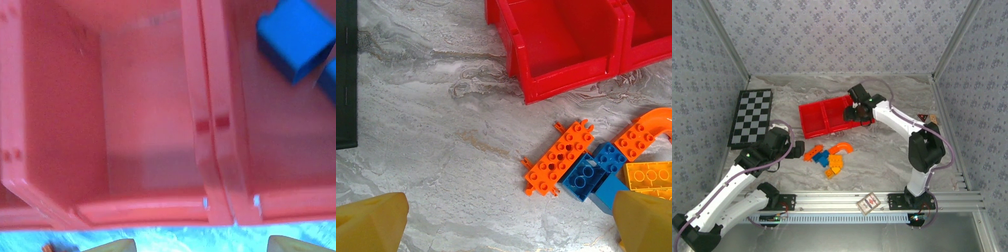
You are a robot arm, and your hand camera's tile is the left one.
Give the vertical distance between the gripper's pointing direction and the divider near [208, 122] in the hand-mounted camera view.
Around 33 millimetres up, I think.
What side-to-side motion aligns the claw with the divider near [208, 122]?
It's 4 millimetres right.
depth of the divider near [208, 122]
Approximately 125 millimetres.
